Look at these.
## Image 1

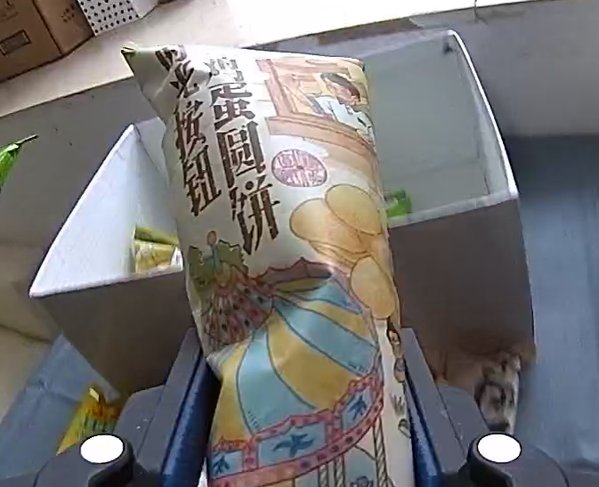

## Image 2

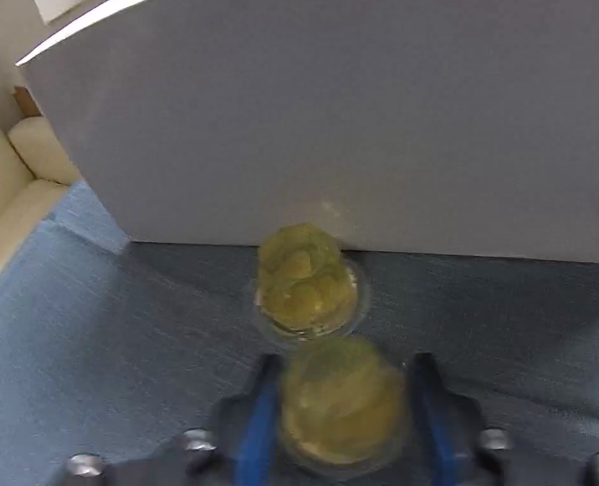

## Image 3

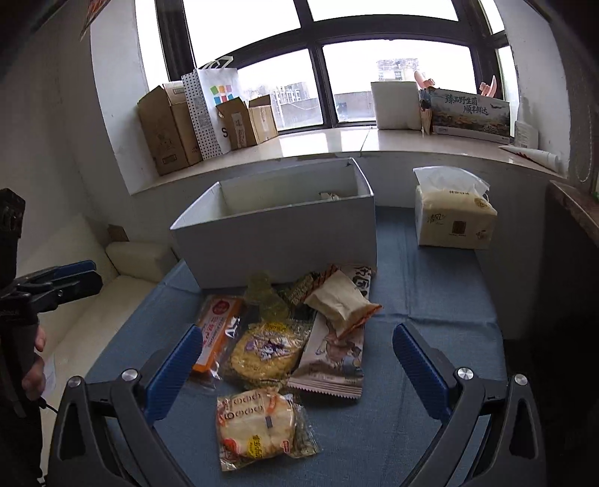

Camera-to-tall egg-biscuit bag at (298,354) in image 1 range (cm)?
9.3
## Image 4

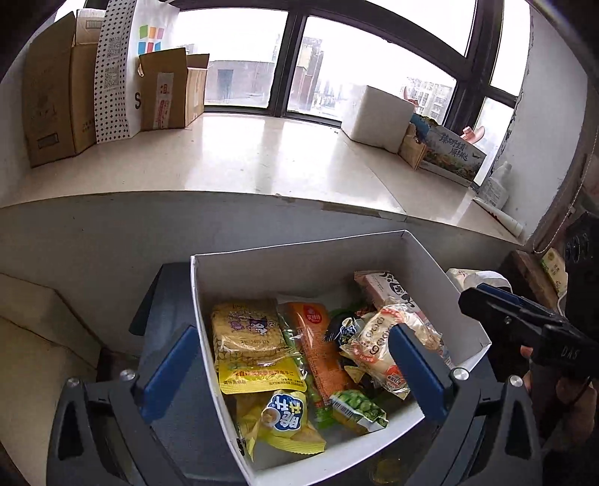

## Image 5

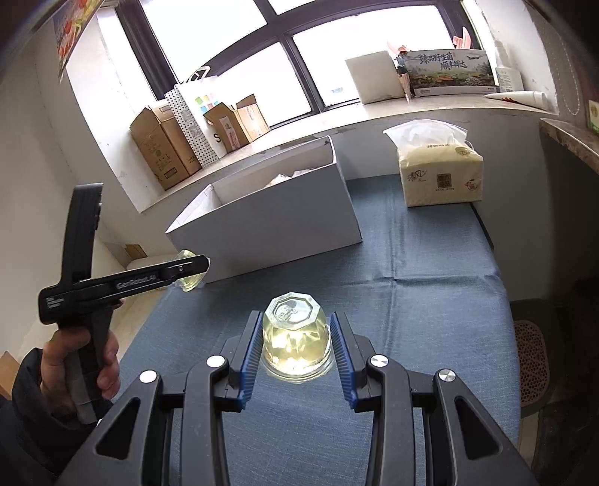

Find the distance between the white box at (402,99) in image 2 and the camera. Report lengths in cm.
10.6
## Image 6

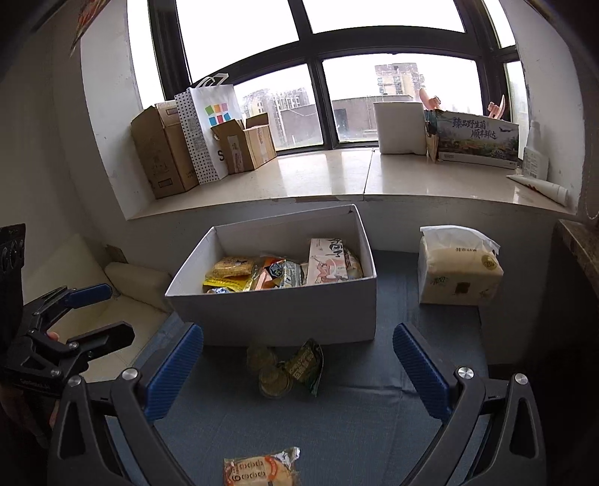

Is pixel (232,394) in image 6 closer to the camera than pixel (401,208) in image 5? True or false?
true
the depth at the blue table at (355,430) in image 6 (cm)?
20.7
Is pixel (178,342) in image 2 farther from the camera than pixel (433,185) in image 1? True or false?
false
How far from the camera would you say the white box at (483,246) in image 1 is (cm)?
25.1
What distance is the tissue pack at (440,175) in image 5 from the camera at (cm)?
27.2
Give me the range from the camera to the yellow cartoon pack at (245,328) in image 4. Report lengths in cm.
22.3
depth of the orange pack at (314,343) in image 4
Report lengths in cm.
24.5
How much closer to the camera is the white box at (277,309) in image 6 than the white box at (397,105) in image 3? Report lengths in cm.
31.4
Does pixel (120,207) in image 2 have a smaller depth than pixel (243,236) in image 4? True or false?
true
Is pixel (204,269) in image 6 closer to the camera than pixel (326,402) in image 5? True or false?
false
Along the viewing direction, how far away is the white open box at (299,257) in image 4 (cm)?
25.7
